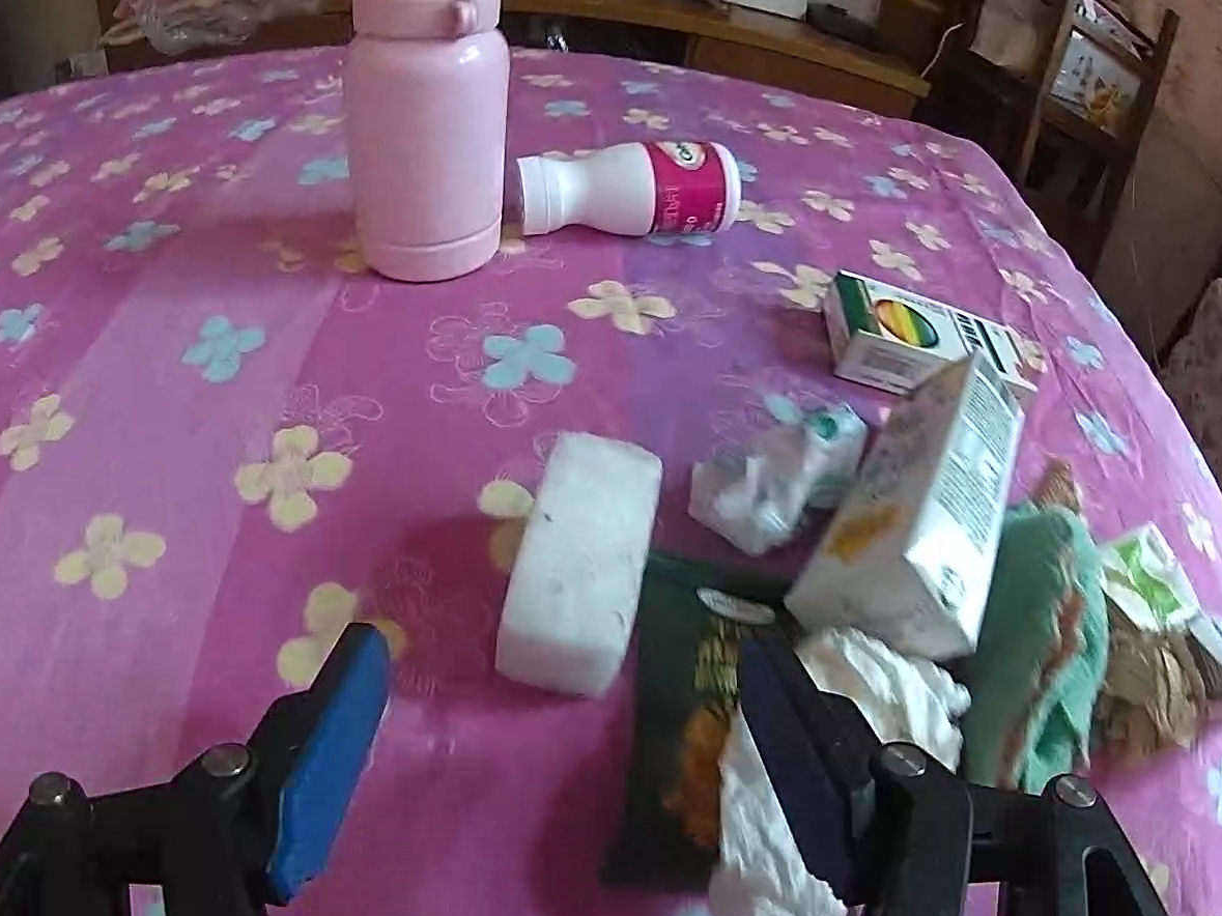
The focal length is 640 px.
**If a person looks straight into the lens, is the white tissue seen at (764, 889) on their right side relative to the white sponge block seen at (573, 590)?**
no

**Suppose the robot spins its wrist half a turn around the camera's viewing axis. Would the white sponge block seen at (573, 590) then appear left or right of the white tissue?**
right

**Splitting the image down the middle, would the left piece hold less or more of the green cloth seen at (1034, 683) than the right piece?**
less

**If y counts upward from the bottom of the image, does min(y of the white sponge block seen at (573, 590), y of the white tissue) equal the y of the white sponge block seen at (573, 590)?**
no

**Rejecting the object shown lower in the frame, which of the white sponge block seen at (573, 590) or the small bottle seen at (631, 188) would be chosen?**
the small bottle

